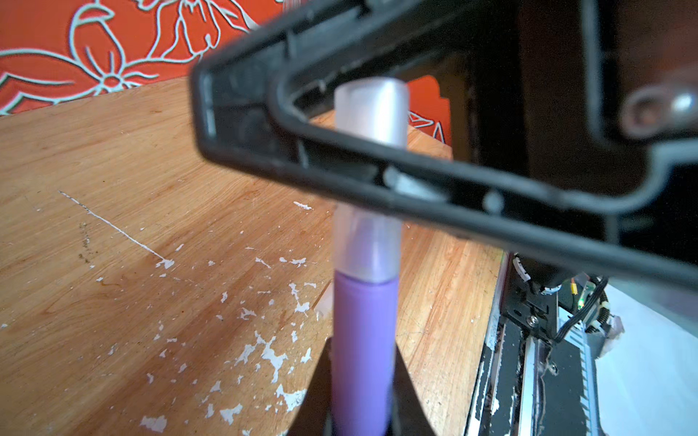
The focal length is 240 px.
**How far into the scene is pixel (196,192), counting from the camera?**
roughly 34.7cm

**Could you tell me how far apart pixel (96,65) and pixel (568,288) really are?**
roughly 86.8cm

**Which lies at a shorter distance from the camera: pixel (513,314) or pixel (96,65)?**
pixel (513,314)

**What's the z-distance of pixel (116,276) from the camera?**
roughly 25.7cm

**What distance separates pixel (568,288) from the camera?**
roughly 37.5cm

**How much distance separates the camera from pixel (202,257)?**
roughly 29.1cm

